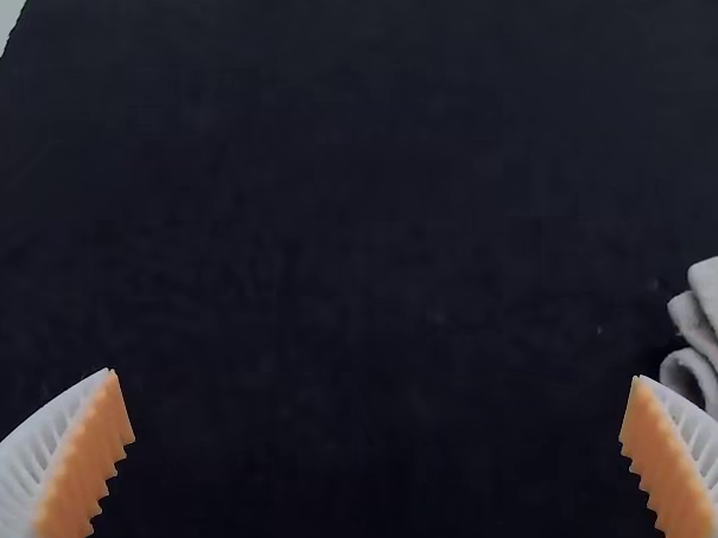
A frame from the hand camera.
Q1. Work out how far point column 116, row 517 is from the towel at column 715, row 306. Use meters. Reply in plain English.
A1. My estimate is 0.21 m.

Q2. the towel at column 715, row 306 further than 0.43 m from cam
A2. No

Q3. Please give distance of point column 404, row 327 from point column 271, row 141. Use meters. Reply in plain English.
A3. Around 0.10 m.

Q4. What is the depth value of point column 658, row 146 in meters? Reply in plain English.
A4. Point column 658, row 146 sits about 0.28 m away.

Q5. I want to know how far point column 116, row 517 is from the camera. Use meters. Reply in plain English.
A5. Estimated at 0.17 m.

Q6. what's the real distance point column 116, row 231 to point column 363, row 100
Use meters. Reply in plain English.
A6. approx 0.12 m

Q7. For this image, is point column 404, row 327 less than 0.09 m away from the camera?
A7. No

